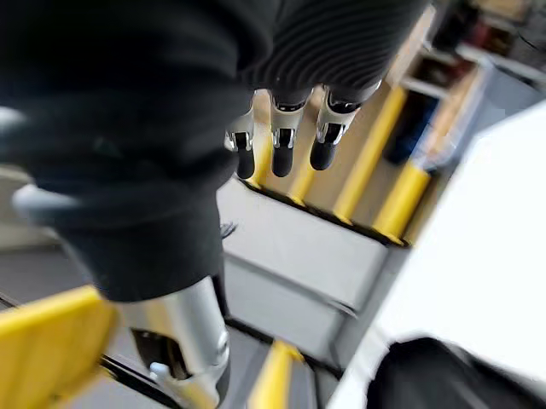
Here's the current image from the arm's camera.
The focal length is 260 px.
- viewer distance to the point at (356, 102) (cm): 10.8
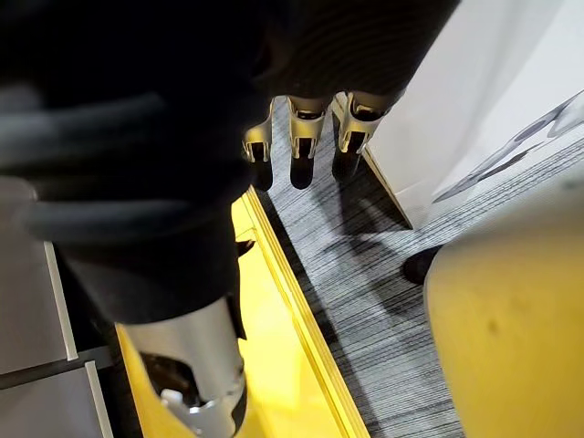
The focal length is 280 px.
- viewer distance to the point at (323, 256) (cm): 64.1
